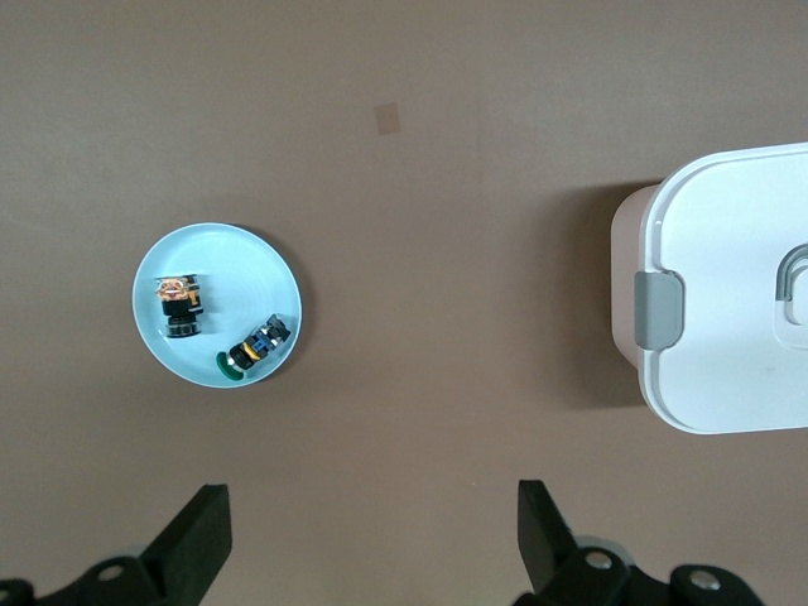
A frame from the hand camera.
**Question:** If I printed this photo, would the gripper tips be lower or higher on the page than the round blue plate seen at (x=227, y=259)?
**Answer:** In the photo, the gripper tips appear lower than the round blue plate seen at (x=227, y=259).

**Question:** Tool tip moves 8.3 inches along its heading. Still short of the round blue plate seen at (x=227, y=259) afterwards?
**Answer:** Yes

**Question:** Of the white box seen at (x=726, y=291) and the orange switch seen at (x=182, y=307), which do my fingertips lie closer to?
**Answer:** The nearer one: the white box.

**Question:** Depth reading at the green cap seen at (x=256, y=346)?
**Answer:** 20.6 inches.

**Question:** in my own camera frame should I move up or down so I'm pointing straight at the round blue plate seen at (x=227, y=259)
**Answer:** Shift up, then it points at the round blue plate seen at (x=227, y=259).

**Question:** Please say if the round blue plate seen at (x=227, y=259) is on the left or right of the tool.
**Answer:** From what I can see, left.

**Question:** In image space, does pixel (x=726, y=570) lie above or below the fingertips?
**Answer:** Pixel (x=726, y=570) appears below the fingertips in the image.

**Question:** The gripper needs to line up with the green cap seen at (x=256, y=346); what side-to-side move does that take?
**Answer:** Close to 6.0 inches to the left.

